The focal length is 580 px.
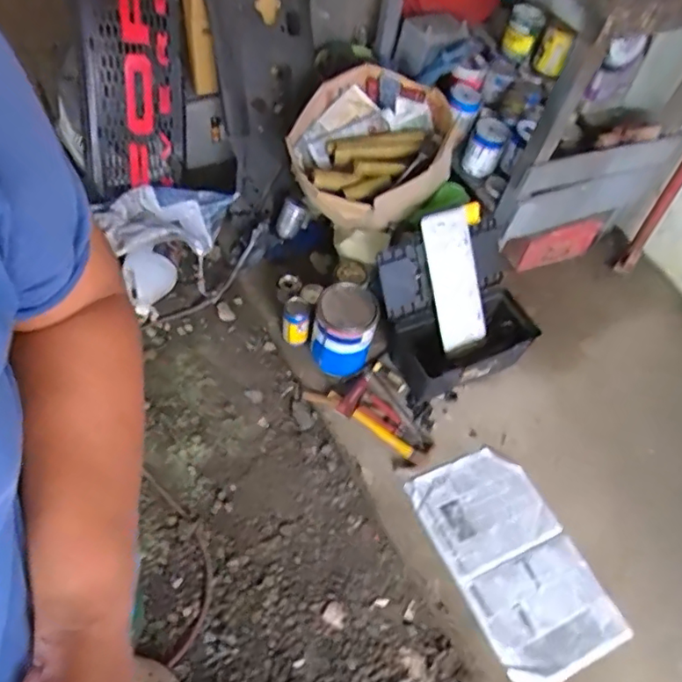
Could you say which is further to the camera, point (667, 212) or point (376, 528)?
point (667, 212)

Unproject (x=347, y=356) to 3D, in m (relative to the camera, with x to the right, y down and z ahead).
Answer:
(0.019, 0.046, 1.592)

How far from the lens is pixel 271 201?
198.0 centimetres

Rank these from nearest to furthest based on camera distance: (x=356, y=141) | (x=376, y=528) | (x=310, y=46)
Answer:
(x=376, y=528), (x=356, y=141), (x=310, y=46)

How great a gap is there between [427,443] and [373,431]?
150mm

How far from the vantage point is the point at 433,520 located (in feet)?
4.701

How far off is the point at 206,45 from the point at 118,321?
1712 mm

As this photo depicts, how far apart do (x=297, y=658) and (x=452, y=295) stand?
3.337 ft

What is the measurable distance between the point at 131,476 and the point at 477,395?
138.9cm

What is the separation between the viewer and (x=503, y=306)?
1724mm

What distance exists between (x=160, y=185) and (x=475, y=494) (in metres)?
1.377

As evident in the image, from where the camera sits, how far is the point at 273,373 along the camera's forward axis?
167.9 cm

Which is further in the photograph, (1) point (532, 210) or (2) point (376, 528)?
(1) point (532, 210)

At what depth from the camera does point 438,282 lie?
1628 mm

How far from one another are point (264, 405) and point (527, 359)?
2.849ft

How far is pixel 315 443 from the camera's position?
1.580 meters

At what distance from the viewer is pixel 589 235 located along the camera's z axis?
6.182 ft

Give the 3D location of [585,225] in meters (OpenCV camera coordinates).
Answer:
(0.769, -0.358, 1.848)

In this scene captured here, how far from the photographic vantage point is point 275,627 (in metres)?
1.306

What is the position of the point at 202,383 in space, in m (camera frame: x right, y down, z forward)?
(-0.409, 0.129, 1.698)

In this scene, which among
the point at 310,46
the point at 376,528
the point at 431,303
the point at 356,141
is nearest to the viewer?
the point at 376,528

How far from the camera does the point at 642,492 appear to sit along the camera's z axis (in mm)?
1571
